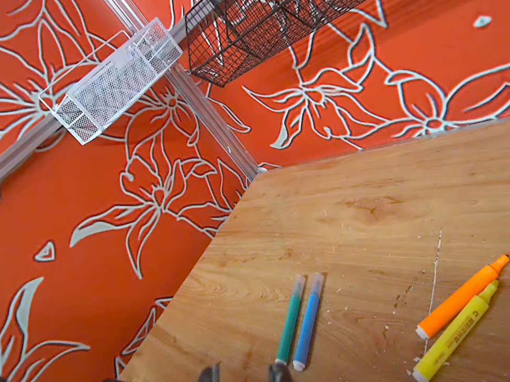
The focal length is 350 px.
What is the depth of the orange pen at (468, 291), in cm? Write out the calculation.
True size ≈ 10.4 cm
Endpoints: (420, 336), (496, 266)
Apparent size = √((496 - 420)² + (336 - 266)²) = 103 px
Depth = focal length · true size / apparent size = 350 · 10.4 / 103 = 35.3 cm
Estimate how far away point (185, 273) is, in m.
0.878
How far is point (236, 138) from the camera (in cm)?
97.1
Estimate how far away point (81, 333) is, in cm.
72.5
